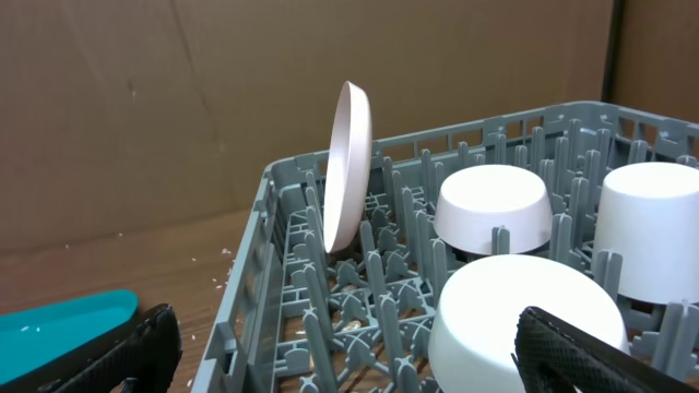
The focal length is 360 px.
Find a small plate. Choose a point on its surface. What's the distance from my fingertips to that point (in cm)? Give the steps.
Where the fingertips would meet: at (345, 325), depth: about 9.5 cm
Small plate: at (351, 141), depth: about 30.1 cm
Ahead = object depth - fingertip depth = 30.1 - 9.5 = 20.6 cm
Right of the fingertips: about 0.4 cm
Down from the fingertips: about -8.0 cm
Distance = sqrt(ahead^2 + right^2 + down^2) = sqrt(20.6^2 + 0.4^2 + (-8.0)^2) = 22.1 cm
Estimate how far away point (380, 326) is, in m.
0.311
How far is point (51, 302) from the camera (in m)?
0.470
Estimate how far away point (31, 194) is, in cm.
58.7
